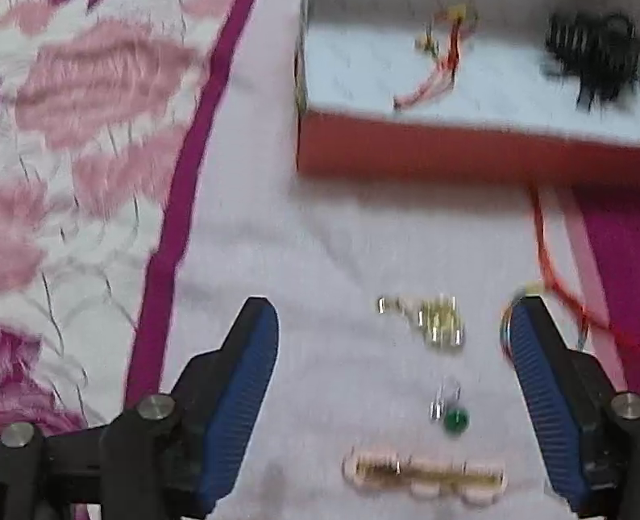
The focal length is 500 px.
the surface at 281,136 z distance from camera (cm): 26.0
farther one between the surface at 80,129 and the surface at 444,452: surface at 80,129
the surface at 374,410 depth (from camera) (cm): 19.3
distance between the surface at 320,343 and the surface at 444,452 (cm): 6.8
direct distance the surface at 374,410–the surface at 242,38 (cm): 23.7
